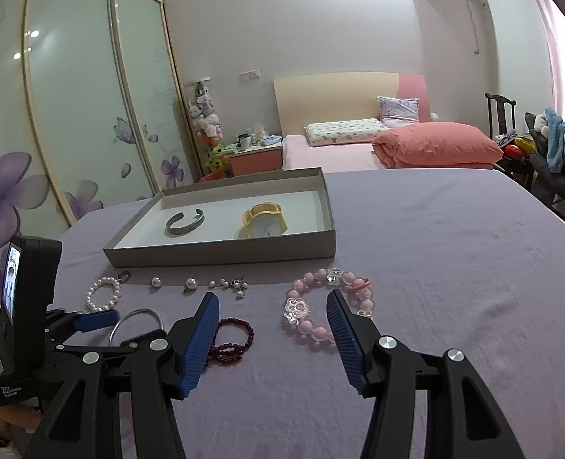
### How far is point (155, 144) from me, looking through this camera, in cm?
157.6 cm

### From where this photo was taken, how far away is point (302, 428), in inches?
4.7 in

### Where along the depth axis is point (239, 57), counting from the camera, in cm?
180.4 cm

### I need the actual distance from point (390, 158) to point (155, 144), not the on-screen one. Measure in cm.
161.8 cm

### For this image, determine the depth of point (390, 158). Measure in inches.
49.9 in

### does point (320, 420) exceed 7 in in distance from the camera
no

